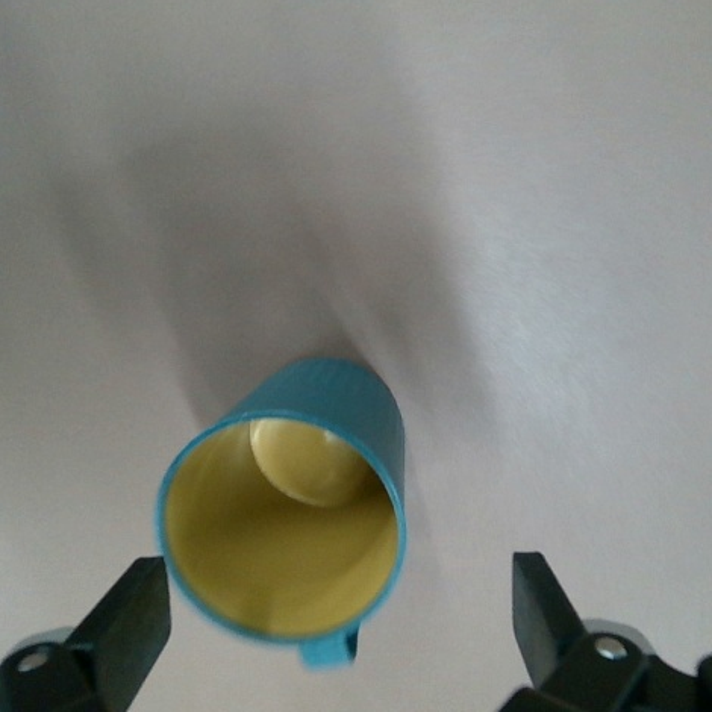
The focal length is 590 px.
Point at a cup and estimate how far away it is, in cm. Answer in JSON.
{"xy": [282, 521], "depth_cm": 24.9}
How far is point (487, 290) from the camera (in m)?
0.26
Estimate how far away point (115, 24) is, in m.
0.25
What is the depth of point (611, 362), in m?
0.26
